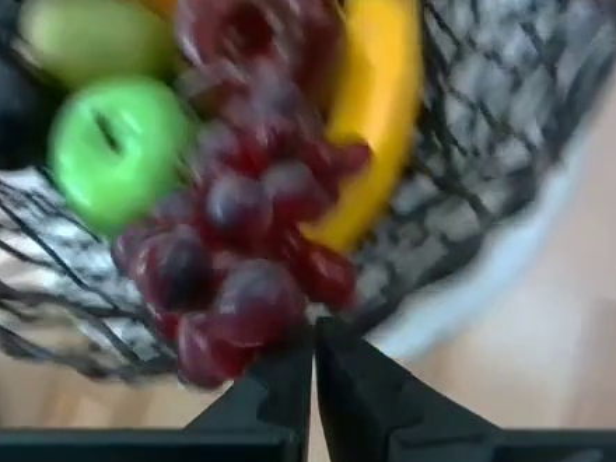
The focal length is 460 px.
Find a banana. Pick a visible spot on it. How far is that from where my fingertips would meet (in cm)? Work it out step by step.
Where the fingertips would meet: at (313, 335), depth ≈ 11.0 cm
Banana: at (374, 109), depth ≈ 18.8 cm
Ahead = object depth - fingertip depth = 18.8 - 11.0 = 7.8 cm
Right of the fingertips ≈ 3.3 cm
Down from the fingertips ≈ -8.0 cm
Straight-line distance = √(ahead² + right² + down²) = √(7.8² + 3.3² + (-8.0)²) = 11.7 cm
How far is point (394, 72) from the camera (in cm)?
19.2
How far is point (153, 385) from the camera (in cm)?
25.3
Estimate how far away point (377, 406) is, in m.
0.064
